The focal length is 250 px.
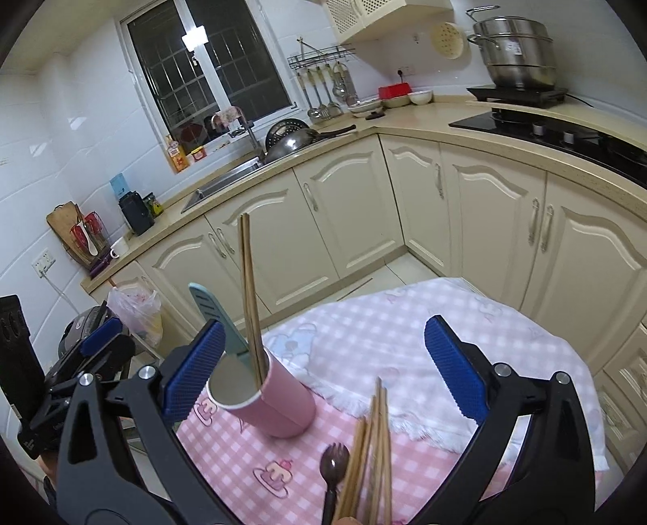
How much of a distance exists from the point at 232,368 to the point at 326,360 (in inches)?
5.00

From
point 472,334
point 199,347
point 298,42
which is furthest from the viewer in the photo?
point 298,42

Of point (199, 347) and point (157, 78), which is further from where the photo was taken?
point (157, 78)

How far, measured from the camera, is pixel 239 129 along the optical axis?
1256 millimetres

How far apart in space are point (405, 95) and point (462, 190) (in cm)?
94.5

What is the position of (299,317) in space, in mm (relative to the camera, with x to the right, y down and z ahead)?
(-43, 112, 394)

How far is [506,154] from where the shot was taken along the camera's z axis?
1.571 ft

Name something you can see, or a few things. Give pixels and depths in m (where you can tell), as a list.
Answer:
- spoon [333,464]
- loose chopsticks [369,452]: 0.193 m
- knife [212,312]: 0.208 m
- cup [263,393]: 0.186 m

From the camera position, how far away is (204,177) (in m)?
1.415

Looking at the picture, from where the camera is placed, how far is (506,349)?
0.219 meters

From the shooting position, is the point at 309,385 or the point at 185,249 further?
the point at 185,249

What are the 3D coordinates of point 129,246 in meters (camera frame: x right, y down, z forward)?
(-1.038, -0.014, 1.023)

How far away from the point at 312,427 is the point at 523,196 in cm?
68.8

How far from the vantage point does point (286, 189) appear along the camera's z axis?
1053 millimetres

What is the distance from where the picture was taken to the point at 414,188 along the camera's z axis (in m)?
1.027

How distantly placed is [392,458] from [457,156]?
31.16 inches

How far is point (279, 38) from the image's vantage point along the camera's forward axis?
1141 mm

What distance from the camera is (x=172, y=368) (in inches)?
2.70
